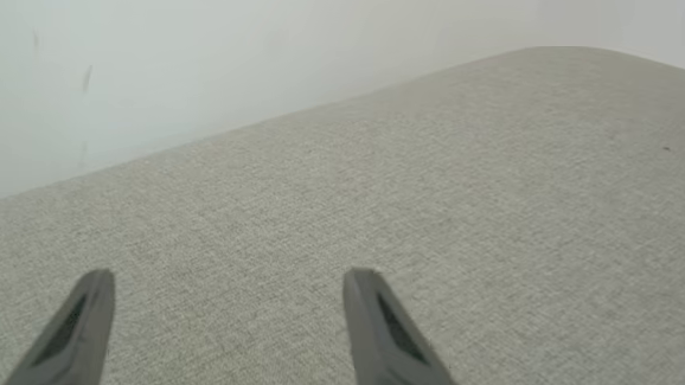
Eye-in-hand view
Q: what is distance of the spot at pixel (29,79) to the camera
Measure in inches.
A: ~15.1 in.
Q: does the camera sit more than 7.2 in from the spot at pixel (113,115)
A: Yes.
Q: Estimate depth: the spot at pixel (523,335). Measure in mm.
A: ~201 mm.
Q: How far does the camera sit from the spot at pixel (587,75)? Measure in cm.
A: ~49.7 cm.
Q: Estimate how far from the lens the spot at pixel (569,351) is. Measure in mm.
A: ~198 mm.
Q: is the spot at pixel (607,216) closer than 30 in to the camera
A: Yes.
